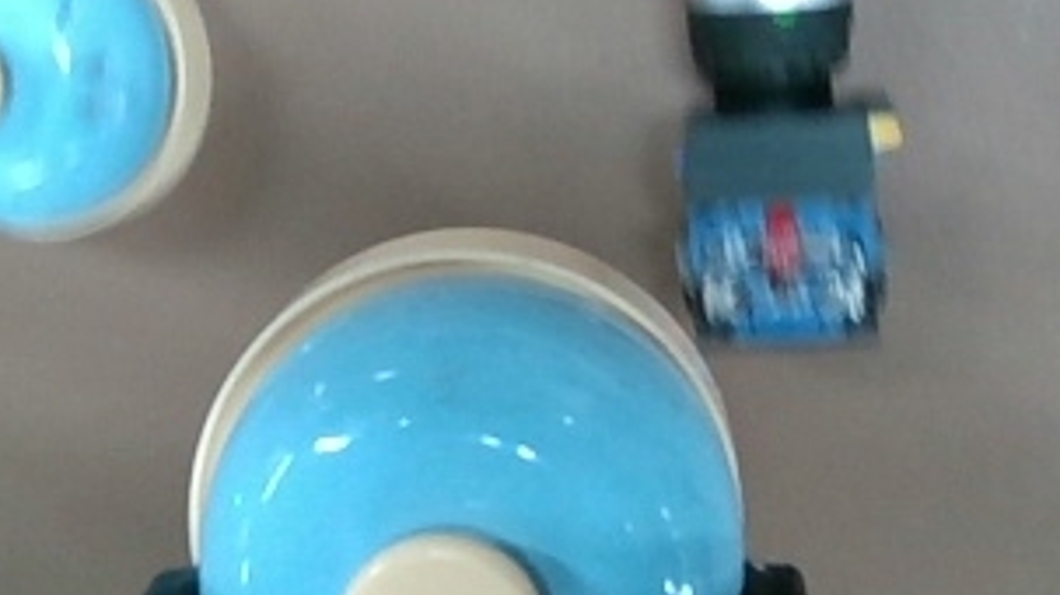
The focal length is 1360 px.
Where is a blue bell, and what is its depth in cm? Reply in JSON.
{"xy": [463, 579], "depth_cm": 12.0}
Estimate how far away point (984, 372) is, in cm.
25.6
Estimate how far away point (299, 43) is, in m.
0.27
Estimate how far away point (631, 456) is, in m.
0.13
